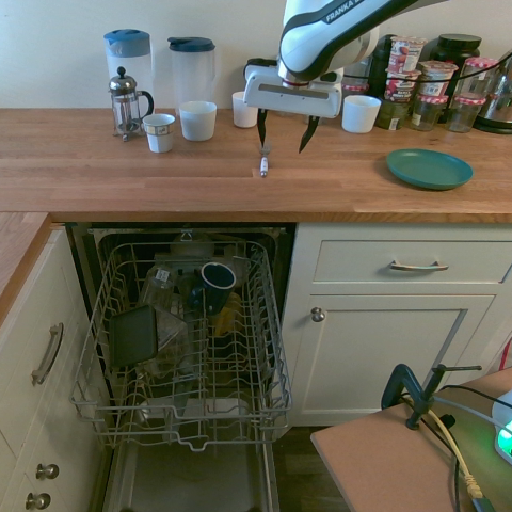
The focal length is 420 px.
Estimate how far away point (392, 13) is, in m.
0.56
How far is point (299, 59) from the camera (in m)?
0.67
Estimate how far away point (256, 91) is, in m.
0.87
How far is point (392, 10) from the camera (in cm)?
55.5
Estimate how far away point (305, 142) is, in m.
0.94
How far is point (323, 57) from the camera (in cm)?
64.8
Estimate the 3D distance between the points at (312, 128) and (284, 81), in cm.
12.5
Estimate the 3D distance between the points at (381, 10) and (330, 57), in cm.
10.2
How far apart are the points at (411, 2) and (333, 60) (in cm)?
14.1
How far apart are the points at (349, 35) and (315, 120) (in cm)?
29.3
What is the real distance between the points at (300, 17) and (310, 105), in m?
0.23
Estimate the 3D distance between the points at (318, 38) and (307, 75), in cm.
5.9
